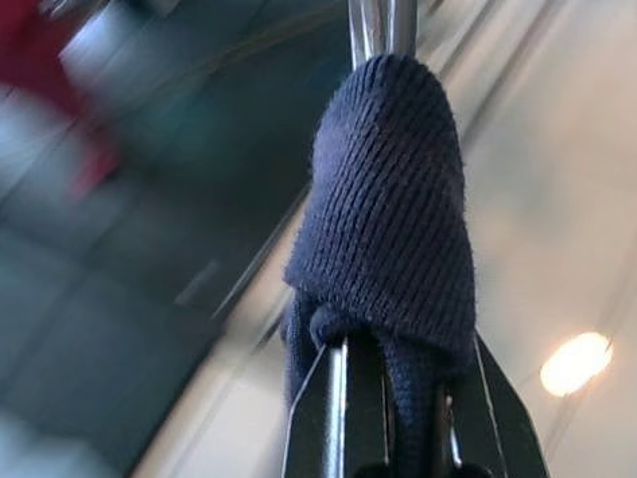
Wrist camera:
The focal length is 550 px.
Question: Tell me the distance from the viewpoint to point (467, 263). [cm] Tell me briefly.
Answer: In camera coordinates, point (467, 263) has a depth of 7.9 cm.

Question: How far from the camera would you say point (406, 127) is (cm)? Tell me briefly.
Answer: Measured from the camera, point (406, 127) is 8.0 cm away.

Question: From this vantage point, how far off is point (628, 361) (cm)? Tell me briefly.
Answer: In this image, the depth of point (628, 361) is roughly 83.4 cm.

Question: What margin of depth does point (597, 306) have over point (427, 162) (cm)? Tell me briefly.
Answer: Relative to point (427, 162), point (597, 306) is further back by 80.5 cm.

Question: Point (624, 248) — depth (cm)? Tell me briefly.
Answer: The z-distance from the camera to point (624, 248) is 89.8 cm.

